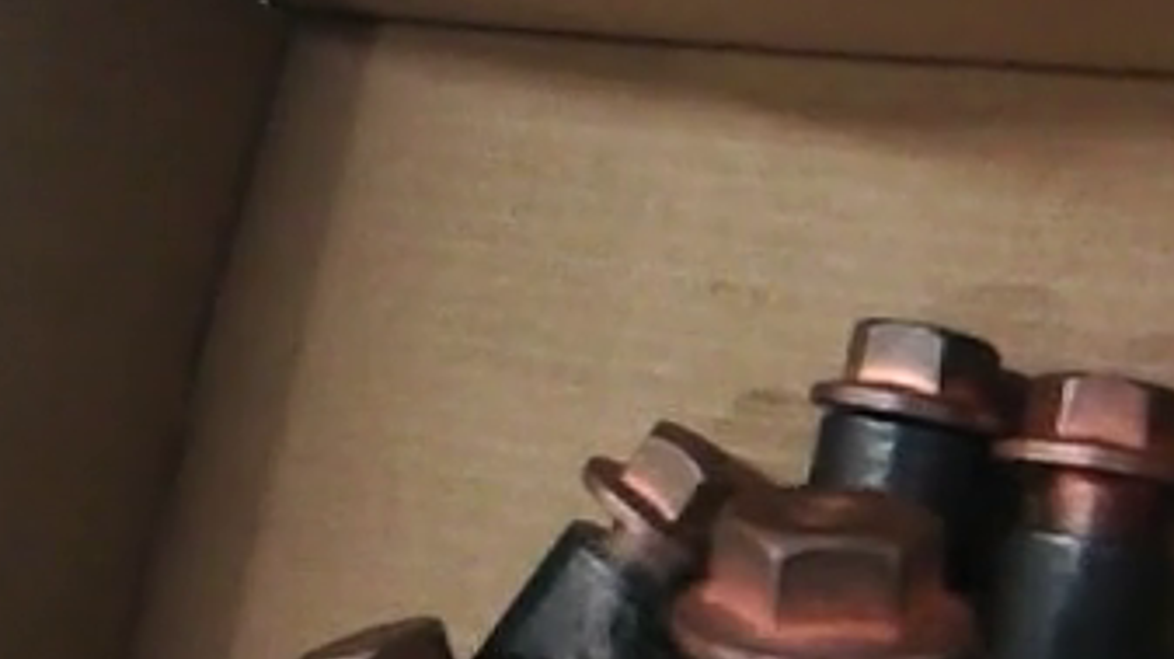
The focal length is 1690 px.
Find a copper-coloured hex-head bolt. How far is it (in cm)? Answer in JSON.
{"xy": [914, 371], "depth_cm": 16.5}
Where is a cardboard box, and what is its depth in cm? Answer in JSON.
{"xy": [311, 186], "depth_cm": 21.0}
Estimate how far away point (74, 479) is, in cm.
18.6
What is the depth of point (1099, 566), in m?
0.159
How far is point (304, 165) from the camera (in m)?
0.211
